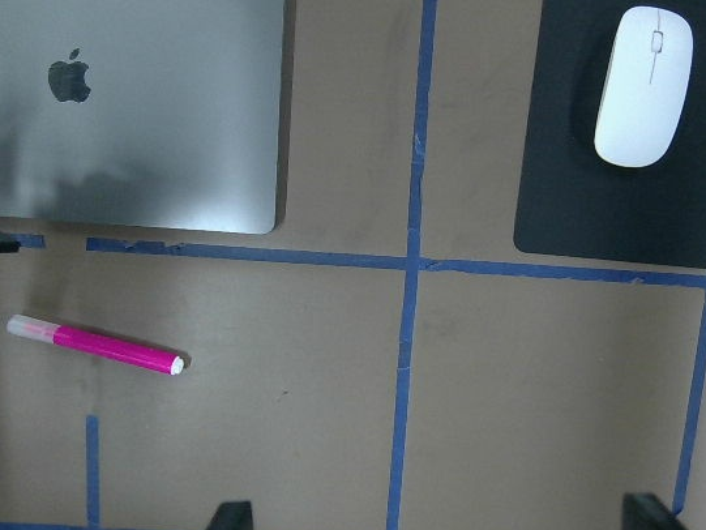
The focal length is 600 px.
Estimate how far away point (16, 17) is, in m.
0.43
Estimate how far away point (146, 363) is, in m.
0.47
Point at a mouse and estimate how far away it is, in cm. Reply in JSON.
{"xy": [649, 71], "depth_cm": 42.6}
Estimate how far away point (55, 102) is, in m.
0.44
